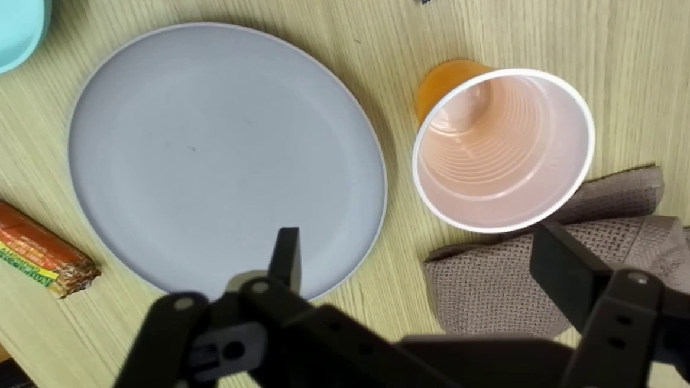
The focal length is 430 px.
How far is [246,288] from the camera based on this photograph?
11.4cm

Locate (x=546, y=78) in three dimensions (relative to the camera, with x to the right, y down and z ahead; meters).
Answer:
(0.098, -0.056, 0.213)

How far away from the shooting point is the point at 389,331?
449 millimetres

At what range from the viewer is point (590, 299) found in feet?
0.422

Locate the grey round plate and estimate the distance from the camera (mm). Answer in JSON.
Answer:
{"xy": [225, 157], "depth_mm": 363}

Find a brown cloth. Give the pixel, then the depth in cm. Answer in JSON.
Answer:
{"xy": [497, 280], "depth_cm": 38.5}

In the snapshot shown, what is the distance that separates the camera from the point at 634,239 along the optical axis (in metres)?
0.335

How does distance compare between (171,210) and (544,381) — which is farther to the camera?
(171,210)

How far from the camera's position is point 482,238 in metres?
0.397

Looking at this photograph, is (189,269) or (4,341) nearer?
(189,269)

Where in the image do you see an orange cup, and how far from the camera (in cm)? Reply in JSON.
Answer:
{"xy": [450, 89], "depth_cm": 22.1}

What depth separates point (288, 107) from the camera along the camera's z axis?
340 millimetres

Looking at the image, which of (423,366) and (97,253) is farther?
(97,253)

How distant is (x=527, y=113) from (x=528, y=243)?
127 millimetres

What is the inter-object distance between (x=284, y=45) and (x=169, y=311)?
0.818ft

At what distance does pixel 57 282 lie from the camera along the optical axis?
398 millimetres

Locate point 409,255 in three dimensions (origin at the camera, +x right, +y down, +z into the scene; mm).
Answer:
(60, 58, 404)

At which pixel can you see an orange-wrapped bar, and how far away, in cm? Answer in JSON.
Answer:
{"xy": [30, 245], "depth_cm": 38.4}

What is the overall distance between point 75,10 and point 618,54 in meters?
0.394

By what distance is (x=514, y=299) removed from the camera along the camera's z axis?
15.49 inches

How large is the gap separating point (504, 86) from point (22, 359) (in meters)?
0.578
